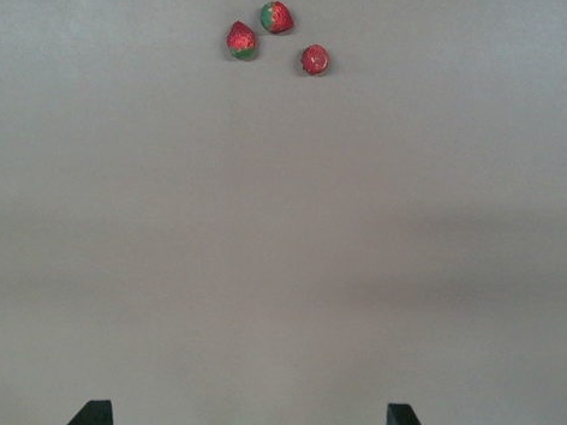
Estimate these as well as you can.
Question: right shift needed to reach the red strawberry located at (240, 41)?
(a) No
(b) Yes
Answer: (a)

Question: How far does the TCP still need to travel forward to reach the level of the red strawberry located at (240, 41)?
(a) 119.8 cm
(b) 67.2 cm
(c) 213.6 cm
(d) 37.7 cm
Answer: (d)

Question: up or down in the cam view to aim at the red strawberry located at (240, 41)
(a) down
(b) up
Answer: (b)

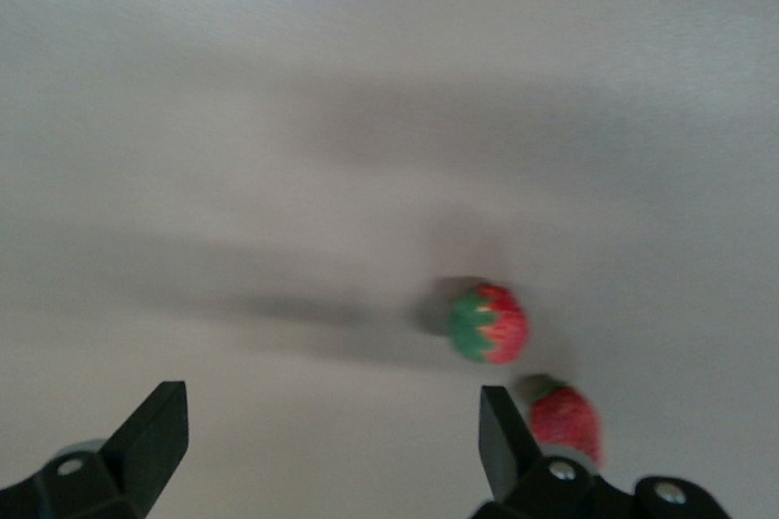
Question: right shift needed to reach the red strawberry located at (563, 416)?
(a) No
(b) Yes
Answer: (b)

Question: How far does the TCP still need to travel forward to reach the level of the red strawberry located at (563, 416)?
(a) 2.2 cm
(b) 4.1 cm
(c) 1.1 cm
Answer: (b)

Question: up or down in the cam view to aim at the red strawberry located at (563, 416)
(a) down
(b) up
Answer: (a)

